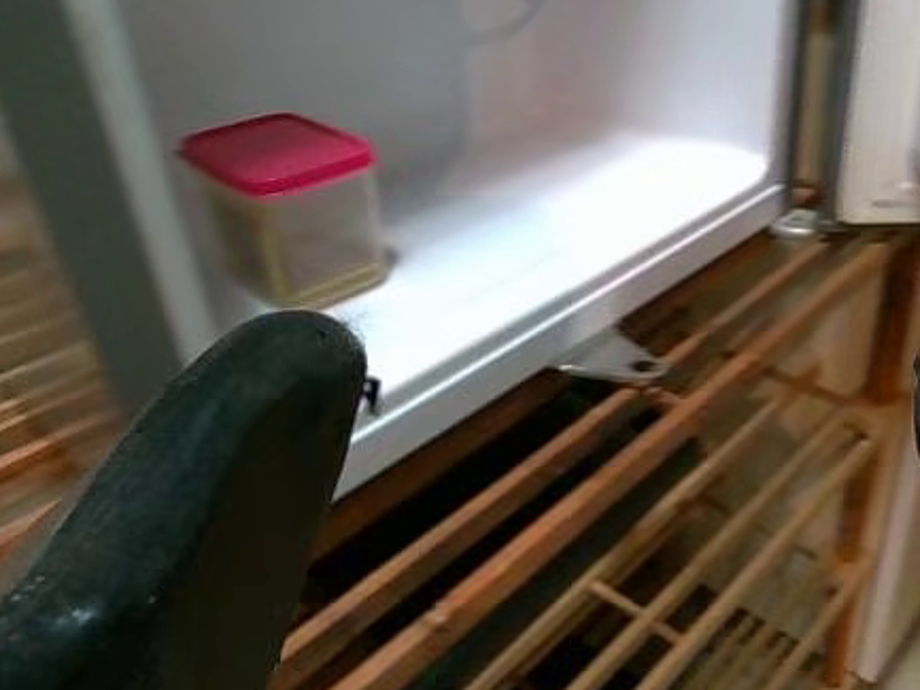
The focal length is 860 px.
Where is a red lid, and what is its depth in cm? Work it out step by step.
Position in the image: (281, 151)
Edges: (204, 172), (350, 135)
Span in the image = sqrt((350 - 204)^2 + (172 - 135)^2) = 151 px
Real span: about 6.6 cm
Depth = focal length * real span / span in the image = 860 * 6.6 / 151 = 37.6 cm
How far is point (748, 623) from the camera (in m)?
0.716
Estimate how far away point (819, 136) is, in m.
0.505
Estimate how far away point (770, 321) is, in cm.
50.3
